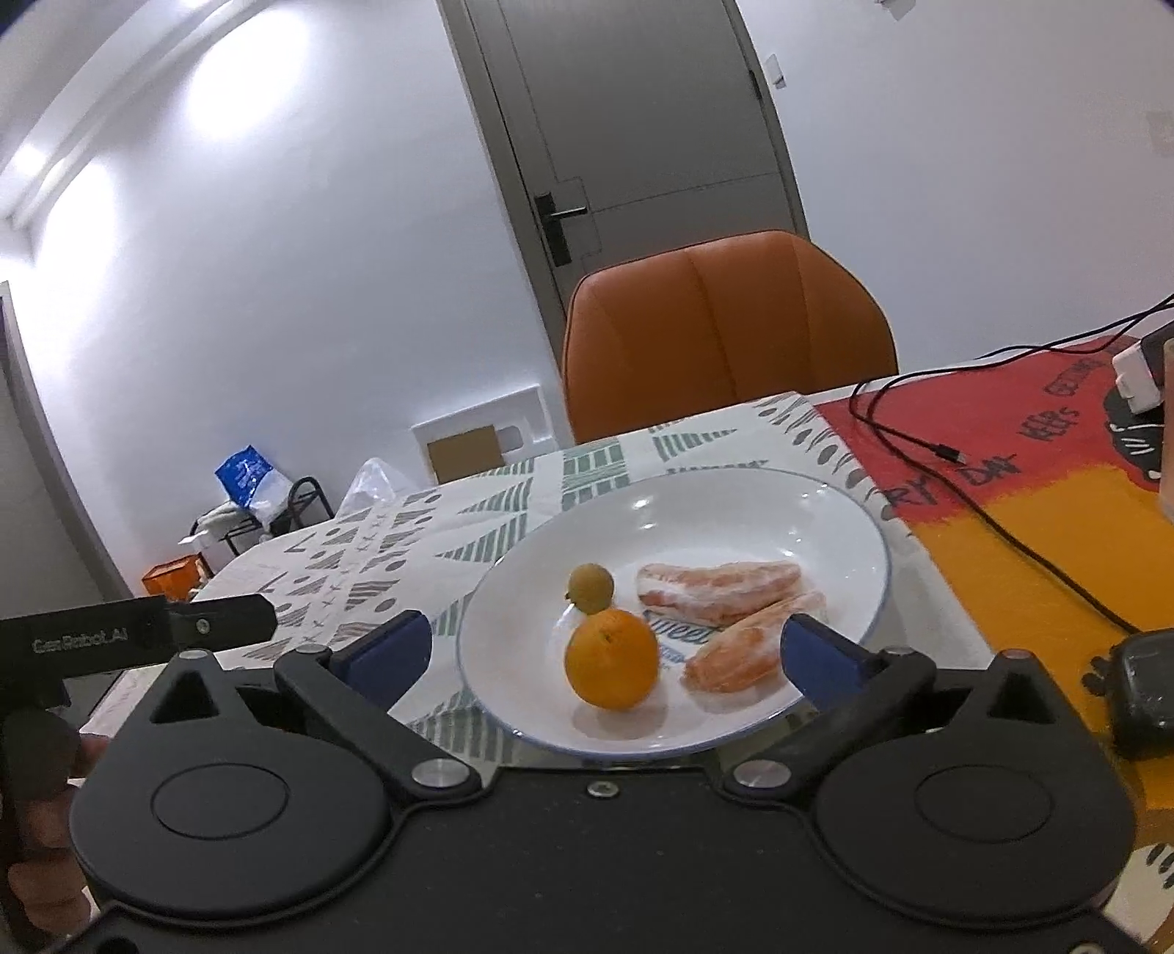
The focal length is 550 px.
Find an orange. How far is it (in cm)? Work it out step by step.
Pixel: (613, 654)
Opposite edges: (570, 638), (655, 681)
Apparent size = sqrt((655 - 570)^2 + (681 - 638)^2) = 95 px
Real size: about 4.0 cm
Depth = focal length * real size / apparent size = 550 * 4.0 / 95 = 23.2 cm
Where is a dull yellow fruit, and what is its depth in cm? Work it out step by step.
Pixel: (588, 588)
Opposite edges: (567, 589), (613, 589)
Apparent size = 613 - 567 = 46 px
Real size: about 2.4 cm
Depth = focal length * real size / apparent size = 550 * 2.4 / 46 = 28.7 cm
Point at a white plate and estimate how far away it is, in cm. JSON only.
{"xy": [703, 518], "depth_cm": 31.7}
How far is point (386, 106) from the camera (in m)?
1.340
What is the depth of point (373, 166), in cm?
142.5
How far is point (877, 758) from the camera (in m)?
0.055
